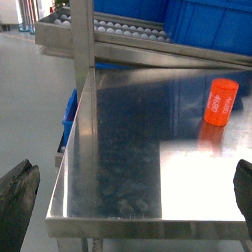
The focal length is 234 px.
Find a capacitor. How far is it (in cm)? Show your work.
Location: (220, 101)
Endpoints: (212, 125), (227, 79)
Size in pixels = sqrt((227 - 212)^2 + (125 - 79)^2) = 48 px
True size: about 9.5 cm
Distance = focal length * true size / size in pixels = 234 * 9.5 / 48 = 46.3 cm
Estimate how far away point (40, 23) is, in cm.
73.3
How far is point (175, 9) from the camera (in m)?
0.883
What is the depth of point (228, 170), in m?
0.357
